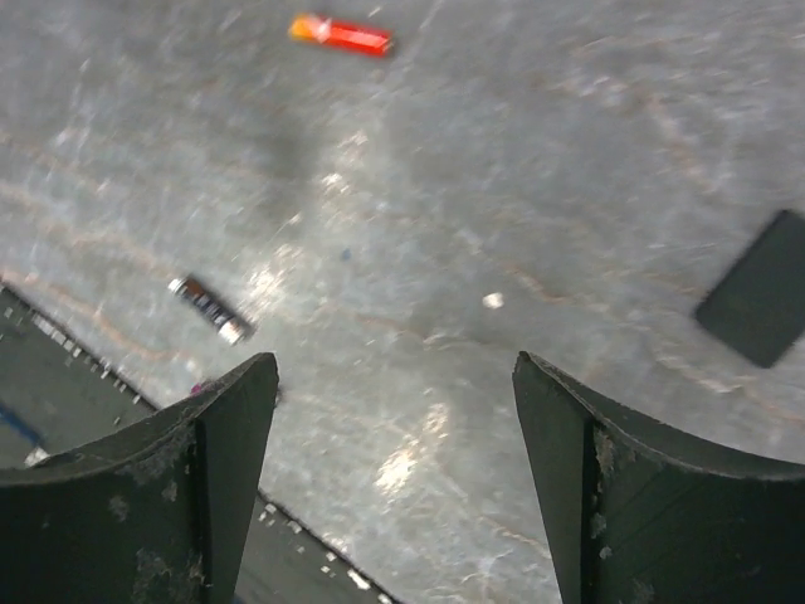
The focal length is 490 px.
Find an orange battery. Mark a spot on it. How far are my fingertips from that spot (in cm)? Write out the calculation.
Where the fingertips would meet: pixel (392, 363), depth ≈ 14.9 cm
Orange battery: pixel (308, 28), depth ≈ 20.7 cm
Ahead = object depth - fingertip depth = 20.7 - 14.9 = 5.8 cm
Right of the fingertips ≈ -3.7 cm
Down from the fingertips ≈ -13.5 cm
Total distance = √(ahead² + right² + down²) = √(5.8² + (-3.7)² + (-13.5)²) = 15.2 cm
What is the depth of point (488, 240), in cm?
21.7
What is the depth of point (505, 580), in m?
0.24
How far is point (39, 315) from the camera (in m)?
0.26
